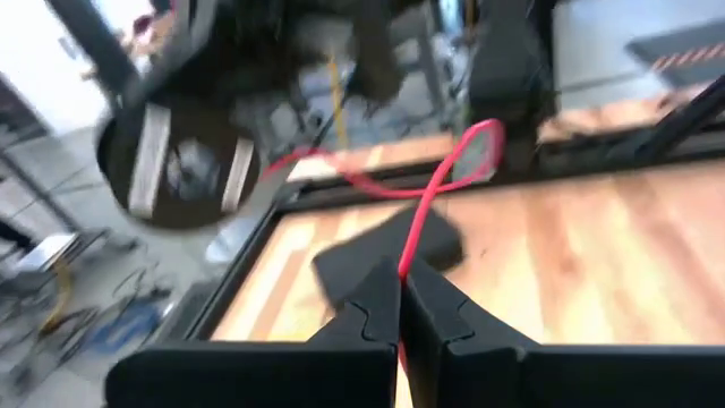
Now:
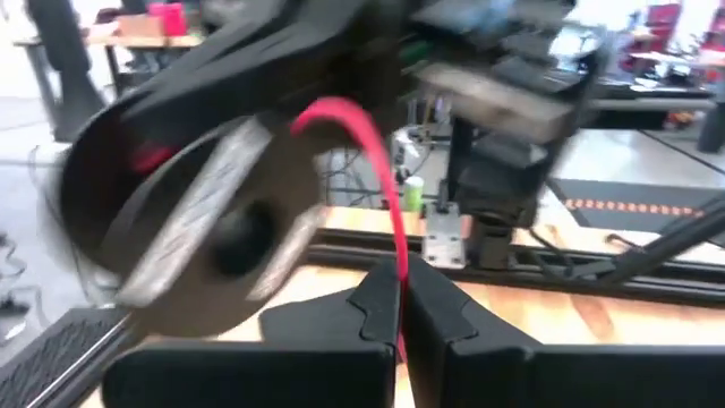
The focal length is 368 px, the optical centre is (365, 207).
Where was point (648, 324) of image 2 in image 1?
[697, 187]
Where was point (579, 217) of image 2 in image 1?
[669, 76]
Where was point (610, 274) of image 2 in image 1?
[649, 146]
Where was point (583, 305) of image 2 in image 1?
[623, 182]
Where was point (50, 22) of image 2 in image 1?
[97, 48]
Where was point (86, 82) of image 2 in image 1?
hidden
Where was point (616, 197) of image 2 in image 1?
[722, 39]
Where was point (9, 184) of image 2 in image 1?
hidden
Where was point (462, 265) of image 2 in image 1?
[492, 173]
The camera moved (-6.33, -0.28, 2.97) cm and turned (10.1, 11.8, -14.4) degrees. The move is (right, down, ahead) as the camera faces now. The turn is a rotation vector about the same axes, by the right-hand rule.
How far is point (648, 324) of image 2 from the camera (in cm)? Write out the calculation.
Match in image 1: (697, 187)
Lens distortion: small
With the camera's turn undone = (697, 187) rotated by (-10.1, -11.8, 14.4) degrees = (574, 315)
Shift in x = 574 − 648 = -74 px
Pixels from centre = 574 − 365 = 209 px
Depth = (focal length × move right − pixels from centre × move ahead) ÷ shift = (368 × (-6.33) − 209 × 2.97) ÷ (-74) = (-2329.44 − 620.73) ÷ (-74) = -2950.17 ÷ (-74) = 39.9 cm
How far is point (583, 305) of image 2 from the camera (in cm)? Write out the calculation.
Match in image 1: (623, 182)
Lens distortion: small
With the camera's turn undone = (623, 182) rotated by (-10.1, -11.8, 14.4) degrees = (517, 296)
Shift in x = 517 − 583 = -66 px
Pixels from centre = 517 − 365 = 152 px
Depth = (focal length × move right − pixels from centre × move ahead) ÷ shift = (368 × (-6.33) − 152 × 2.97) ÷ (-66) = (-2329.44 − 451.44) ÷ (-66) = -2780.88 ÷ (-66) = 42.1 cm
